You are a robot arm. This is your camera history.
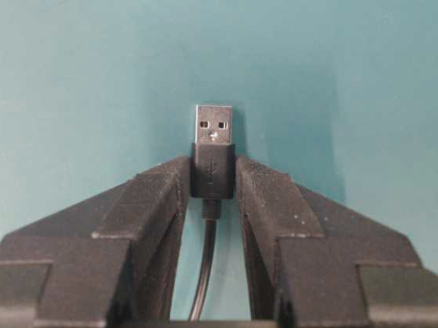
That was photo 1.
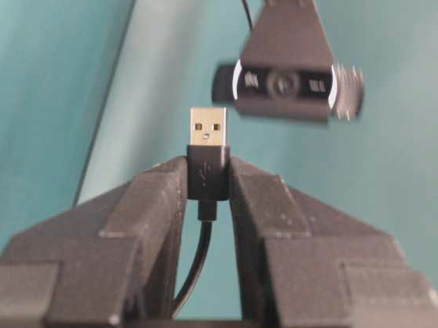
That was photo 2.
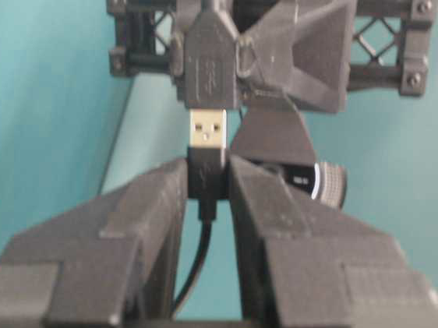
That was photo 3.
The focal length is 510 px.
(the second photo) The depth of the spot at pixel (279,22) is 9.8 in.
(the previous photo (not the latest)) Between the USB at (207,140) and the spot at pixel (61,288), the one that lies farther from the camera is the USB at (207,140).
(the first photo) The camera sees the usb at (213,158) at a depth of 6.3 in.
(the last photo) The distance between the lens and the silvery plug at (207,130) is 6.1 in.
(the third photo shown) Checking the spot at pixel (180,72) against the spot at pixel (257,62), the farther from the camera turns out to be the spot at pixel (180,72).
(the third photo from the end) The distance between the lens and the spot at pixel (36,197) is 6.2 in.
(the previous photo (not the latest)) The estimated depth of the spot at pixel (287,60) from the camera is 9.8 in.
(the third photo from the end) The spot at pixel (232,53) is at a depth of 5.6 in.
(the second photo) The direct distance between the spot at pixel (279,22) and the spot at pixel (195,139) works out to 4.6 in.
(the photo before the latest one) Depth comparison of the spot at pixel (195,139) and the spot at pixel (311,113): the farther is the spot at pixel (311,113).
